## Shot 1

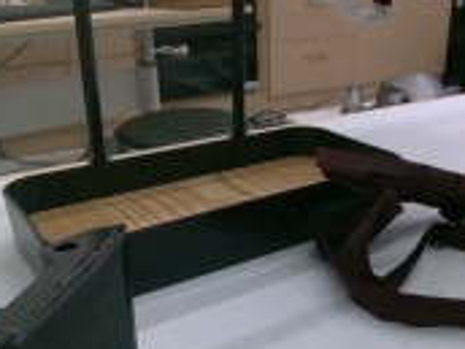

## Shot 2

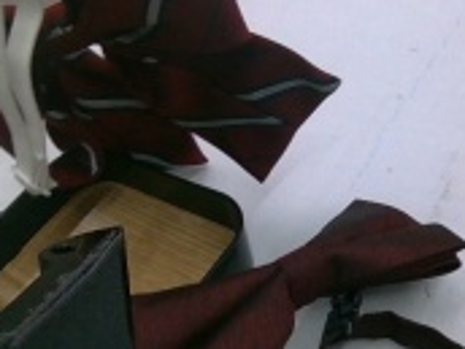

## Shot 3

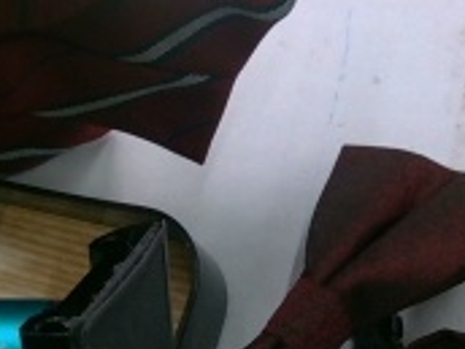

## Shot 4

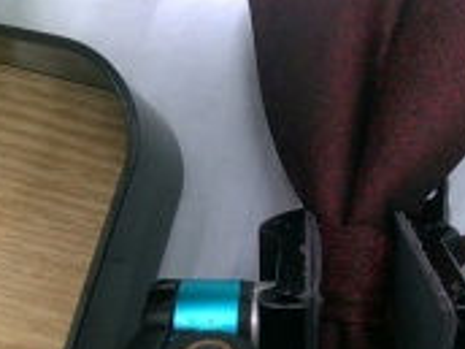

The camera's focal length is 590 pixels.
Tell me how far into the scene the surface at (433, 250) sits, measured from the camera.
8.4 centimeters.

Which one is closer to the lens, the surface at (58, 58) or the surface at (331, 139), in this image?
The surface at (331, 139).

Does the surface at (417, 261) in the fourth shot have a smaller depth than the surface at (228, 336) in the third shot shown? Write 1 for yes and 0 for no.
1

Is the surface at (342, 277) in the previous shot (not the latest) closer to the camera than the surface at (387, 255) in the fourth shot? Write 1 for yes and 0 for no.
0

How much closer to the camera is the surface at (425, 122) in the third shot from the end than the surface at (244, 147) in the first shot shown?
9.9 centimeters.

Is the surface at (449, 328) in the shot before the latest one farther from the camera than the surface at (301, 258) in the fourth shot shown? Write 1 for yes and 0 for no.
1

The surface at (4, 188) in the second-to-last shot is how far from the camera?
17.4 centimeters.

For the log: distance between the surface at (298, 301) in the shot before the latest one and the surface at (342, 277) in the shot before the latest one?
1.1 centimeters.

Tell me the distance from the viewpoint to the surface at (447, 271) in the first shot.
26.4 centimeters.

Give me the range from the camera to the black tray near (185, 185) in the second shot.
24.6 centimeters.

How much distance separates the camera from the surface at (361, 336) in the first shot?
22.1 centimeters.

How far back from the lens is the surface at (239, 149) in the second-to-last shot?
18.6 centimeters.

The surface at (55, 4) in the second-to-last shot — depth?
10.3 centimeters.

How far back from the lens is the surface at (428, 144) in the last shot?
8.9 centimeters.

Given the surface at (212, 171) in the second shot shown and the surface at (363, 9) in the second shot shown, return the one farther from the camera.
The surface at (363, 9) in the second shot shown.

